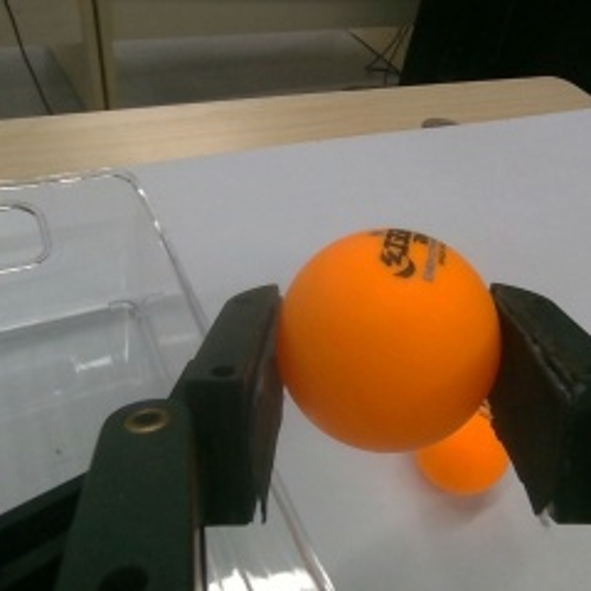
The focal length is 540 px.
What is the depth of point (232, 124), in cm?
43.2
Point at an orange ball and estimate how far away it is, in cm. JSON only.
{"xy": [387, 326], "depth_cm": 7.1}
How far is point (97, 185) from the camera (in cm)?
20.8
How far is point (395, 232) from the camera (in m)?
0.081
